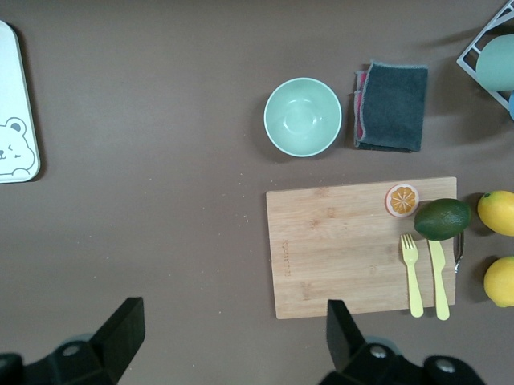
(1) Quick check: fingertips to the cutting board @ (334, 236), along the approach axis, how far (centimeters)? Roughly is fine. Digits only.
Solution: 37
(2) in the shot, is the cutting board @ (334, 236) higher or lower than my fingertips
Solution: higher
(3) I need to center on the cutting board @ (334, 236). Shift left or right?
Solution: right
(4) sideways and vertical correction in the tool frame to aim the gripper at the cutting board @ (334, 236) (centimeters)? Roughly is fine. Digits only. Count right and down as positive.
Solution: [15, 6]
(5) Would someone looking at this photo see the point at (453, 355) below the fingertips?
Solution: yes
